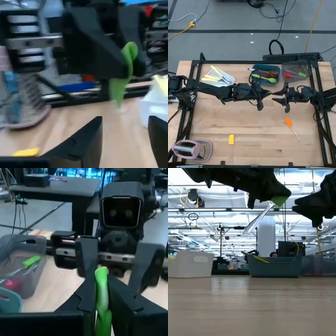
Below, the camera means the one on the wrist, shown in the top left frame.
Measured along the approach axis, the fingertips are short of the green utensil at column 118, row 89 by 2.0 cm.
